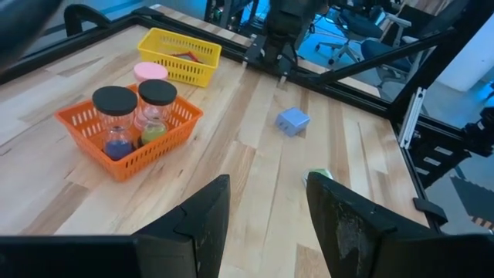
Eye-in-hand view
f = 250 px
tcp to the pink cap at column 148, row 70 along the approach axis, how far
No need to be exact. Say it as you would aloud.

twenty-five centimetres

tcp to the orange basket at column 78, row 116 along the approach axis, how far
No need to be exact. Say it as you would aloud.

twenty-one centimetres

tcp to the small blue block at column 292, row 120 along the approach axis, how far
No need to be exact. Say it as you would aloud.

thirty-seven centimetres

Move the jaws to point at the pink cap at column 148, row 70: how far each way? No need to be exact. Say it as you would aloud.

left: fifteen centimetres, then up: three centimetres

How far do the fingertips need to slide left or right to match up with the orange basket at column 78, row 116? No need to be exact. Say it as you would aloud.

left: twenty-three centimetres

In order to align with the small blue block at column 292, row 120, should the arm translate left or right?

right

